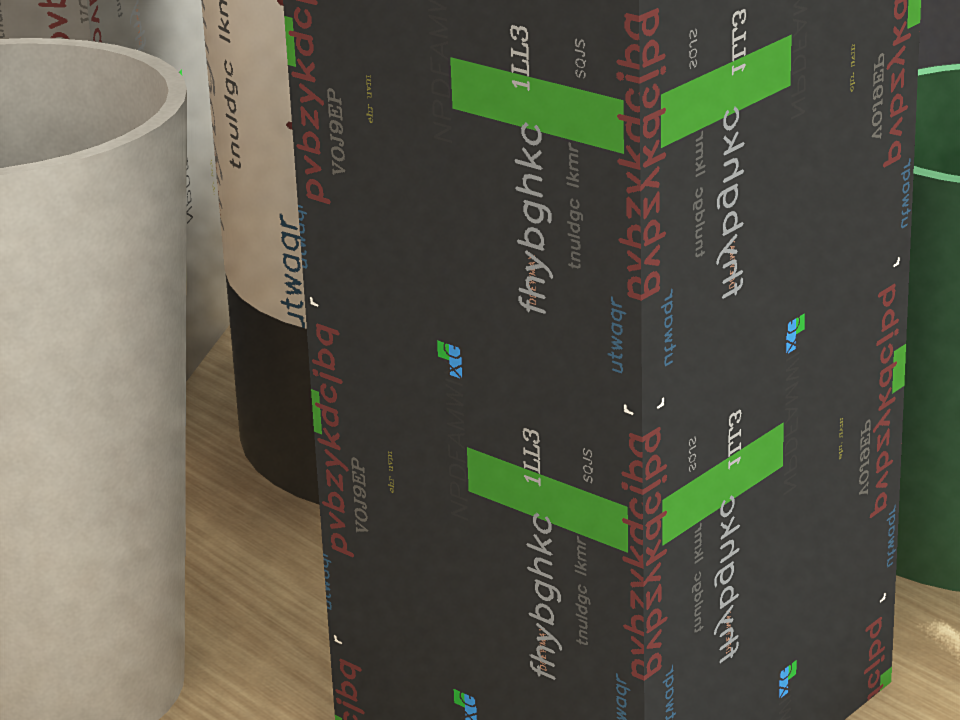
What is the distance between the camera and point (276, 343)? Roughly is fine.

I'd estimate 50 centimeters.

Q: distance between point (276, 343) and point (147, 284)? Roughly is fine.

About 10 centimeters apart.

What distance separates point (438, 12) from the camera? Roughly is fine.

It's 36 centimeters away.

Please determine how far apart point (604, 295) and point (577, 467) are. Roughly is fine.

I'd say 3 centimeters.

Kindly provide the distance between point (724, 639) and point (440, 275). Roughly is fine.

About 7 centimeters apart.

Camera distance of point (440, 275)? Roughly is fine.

Roughly 38 centimeters.

